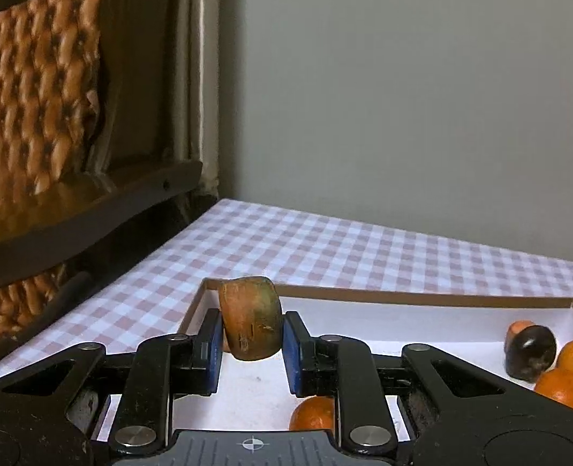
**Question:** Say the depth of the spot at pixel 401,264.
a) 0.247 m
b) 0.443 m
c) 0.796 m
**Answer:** b

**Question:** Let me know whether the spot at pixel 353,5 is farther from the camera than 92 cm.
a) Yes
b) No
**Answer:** b

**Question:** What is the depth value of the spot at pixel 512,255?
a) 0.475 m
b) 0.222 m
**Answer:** a

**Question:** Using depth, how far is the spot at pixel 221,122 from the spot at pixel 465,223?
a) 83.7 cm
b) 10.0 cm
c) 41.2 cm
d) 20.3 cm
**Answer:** c

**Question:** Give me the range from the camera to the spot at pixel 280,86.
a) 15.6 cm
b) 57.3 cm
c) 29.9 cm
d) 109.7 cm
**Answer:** b

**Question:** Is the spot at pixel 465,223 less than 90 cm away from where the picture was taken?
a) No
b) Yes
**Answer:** b

